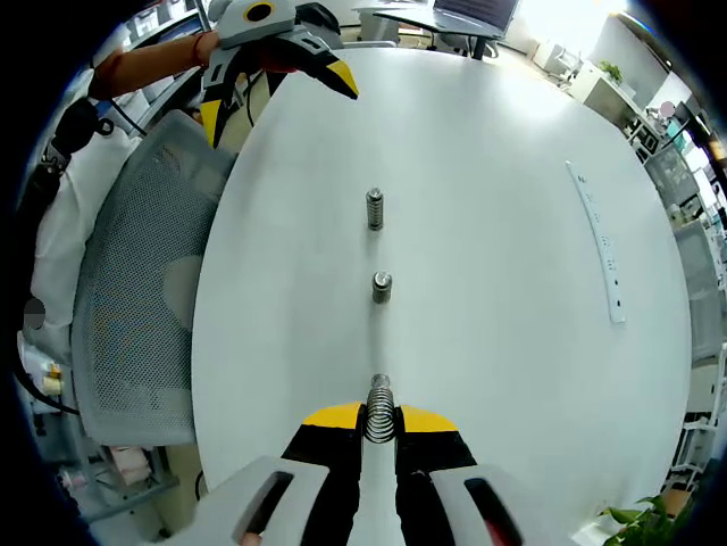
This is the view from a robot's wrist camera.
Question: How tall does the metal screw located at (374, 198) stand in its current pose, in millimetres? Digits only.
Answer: 58

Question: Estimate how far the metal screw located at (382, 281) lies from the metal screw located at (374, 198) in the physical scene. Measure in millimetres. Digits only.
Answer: 77

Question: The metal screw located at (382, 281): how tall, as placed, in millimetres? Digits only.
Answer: 59

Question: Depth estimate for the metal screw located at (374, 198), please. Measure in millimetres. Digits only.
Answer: 200

